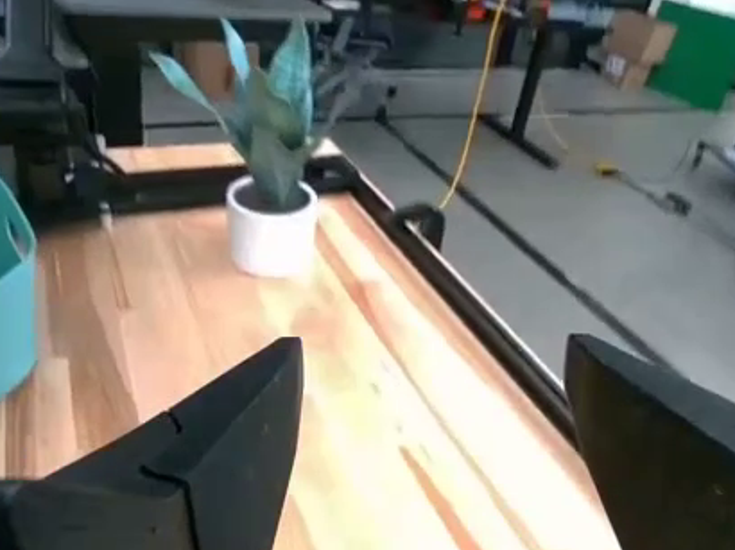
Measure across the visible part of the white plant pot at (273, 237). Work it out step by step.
Physical size ≈ 8.6 cm
Opposite edges: (230, 226), (314, 226)
Apparent size = 314 − 230 = 84 px
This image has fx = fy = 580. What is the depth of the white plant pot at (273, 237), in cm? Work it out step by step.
Distance from the camera = focal length × physical size / apparent size = 580 × 8.6 / 84 = 59.4 cm
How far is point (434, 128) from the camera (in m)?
3.34
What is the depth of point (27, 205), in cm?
60.7
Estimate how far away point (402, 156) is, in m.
2.97
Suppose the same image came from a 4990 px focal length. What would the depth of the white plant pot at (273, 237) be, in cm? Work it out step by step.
Distance from the camera = focal length × physical size / apparent size = 4990 × 8.6 / 84 = 510.9 cm
